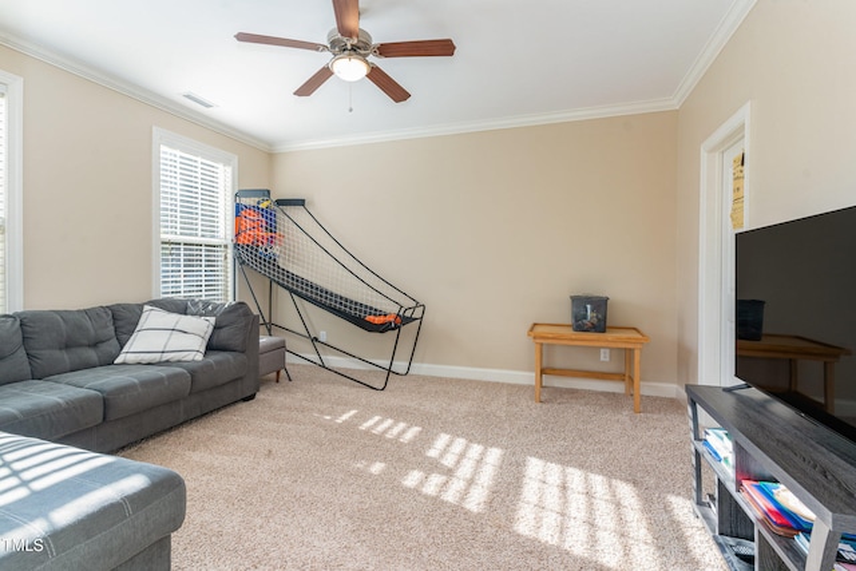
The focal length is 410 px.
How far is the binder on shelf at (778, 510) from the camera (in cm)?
121.3
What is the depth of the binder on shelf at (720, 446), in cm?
164.5
